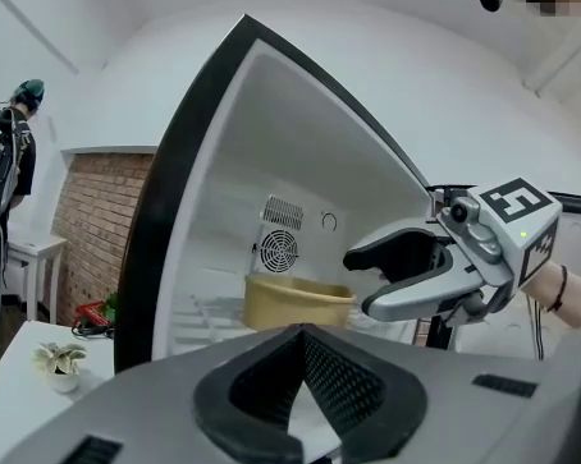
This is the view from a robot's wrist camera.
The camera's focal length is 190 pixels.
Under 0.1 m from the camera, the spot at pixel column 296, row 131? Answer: No.
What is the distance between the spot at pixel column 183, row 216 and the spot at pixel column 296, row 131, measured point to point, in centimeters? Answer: 17.5
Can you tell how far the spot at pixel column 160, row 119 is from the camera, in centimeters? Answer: 85.8
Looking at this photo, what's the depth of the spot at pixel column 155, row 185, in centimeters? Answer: 8.8
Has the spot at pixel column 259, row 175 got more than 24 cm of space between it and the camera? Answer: Yes.
